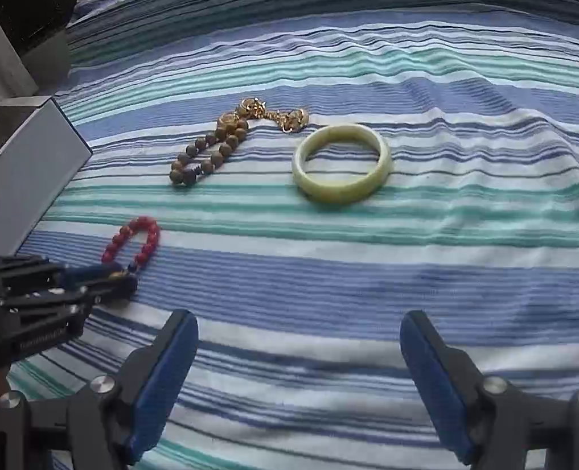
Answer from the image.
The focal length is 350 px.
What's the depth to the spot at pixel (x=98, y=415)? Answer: The spot at pixel (x=98, y=415) has a depth from the camera of 6.4 cm.
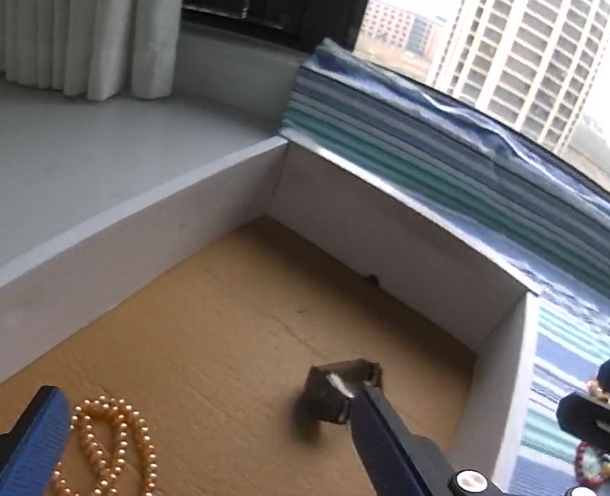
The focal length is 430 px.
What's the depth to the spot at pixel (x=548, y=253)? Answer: The spot at pixel (x=548, y=253) has a depth from the camera of 68.4 cm.
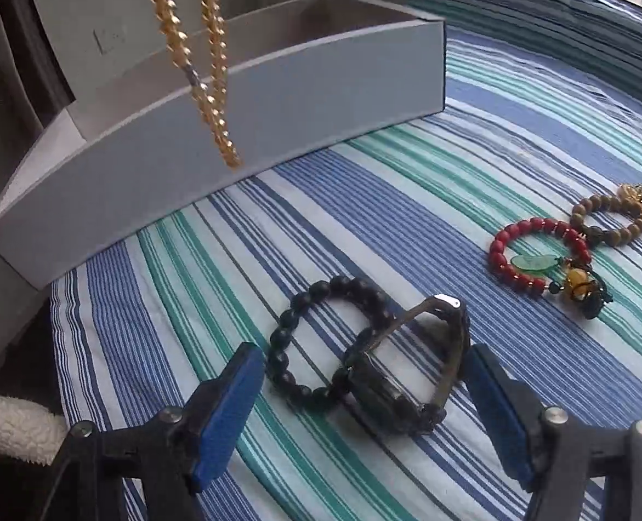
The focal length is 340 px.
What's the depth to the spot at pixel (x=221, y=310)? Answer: The spot at pixel (x=221, y=310) has a depth from the camera of 21.2 cm.
